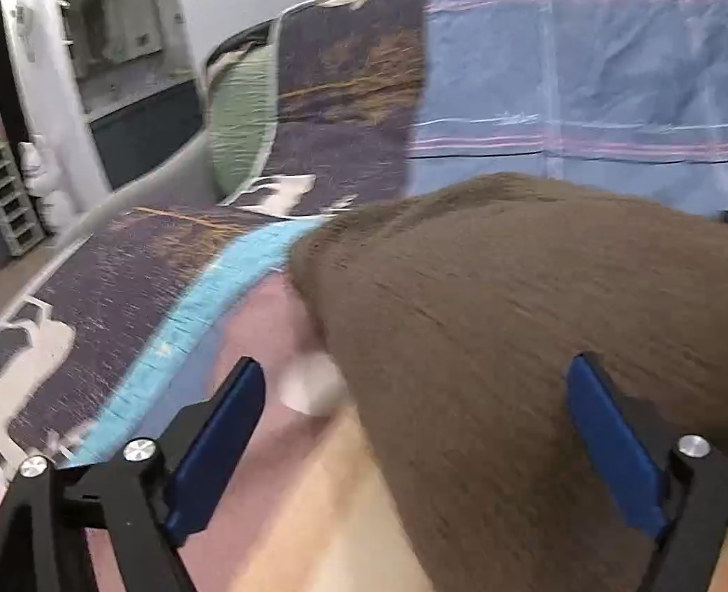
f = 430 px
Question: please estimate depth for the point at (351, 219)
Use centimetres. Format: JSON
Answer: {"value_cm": 39.4}

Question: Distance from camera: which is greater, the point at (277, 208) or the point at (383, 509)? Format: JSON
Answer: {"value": "point at (277, 208)"}

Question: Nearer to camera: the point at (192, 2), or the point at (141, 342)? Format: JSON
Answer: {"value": "point at (141, 342)"}

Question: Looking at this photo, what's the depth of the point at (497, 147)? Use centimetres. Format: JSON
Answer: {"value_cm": 70.5}

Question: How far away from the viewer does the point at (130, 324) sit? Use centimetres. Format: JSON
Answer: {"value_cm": 46.9}

